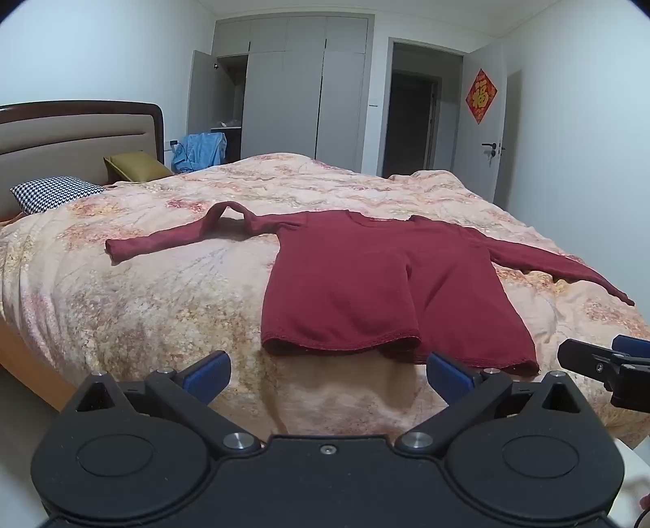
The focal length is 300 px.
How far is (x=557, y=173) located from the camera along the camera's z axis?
1.72 metres

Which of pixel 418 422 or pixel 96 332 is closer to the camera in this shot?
pixel 418 422

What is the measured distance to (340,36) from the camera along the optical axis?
2.42m

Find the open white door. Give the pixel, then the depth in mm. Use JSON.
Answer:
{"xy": [484, 134], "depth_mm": 2254}

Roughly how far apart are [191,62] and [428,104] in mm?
3439

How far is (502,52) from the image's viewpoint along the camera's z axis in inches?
67.71

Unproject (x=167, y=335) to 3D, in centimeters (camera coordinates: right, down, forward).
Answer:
(-18.5, 6.3, 30.7)

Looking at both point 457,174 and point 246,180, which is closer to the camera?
point 246,180

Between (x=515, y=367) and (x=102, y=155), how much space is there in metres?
2.10

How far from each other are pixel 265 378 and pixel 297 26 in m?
3.51

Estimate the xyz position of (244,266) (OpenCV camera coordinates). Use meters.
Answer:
(-0.121, -0.019, 0.419)

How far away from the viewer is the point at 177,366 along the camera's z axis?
288mm

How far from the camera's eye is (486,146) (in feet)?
7.31

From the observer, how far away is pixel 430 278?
407mm

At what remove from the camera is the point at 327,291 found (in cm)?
34.0

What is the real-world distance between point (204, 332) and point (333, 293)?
0.493 ft

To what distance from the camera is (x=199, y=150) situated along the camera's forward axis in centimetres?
251.1

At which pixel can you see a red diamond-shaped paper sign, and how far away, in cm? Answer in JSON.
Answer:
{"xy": [482, 96], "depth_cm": 219.0}

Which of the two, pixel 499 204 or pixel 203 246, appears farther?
pixel 499 204
